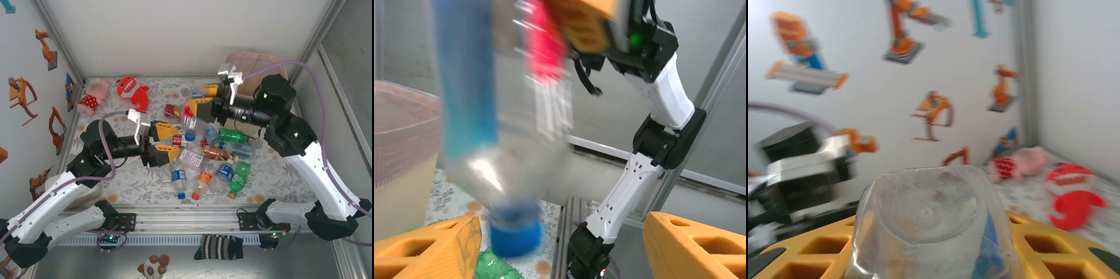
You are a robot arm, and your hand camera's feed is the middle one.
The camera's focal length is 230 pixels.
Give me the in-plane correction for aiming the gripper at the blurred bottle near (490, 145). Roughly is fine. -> 3 centimeters to the left, 3 centimeters up
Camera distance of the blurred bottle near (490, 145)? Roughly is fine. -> approximately 10 centimeters
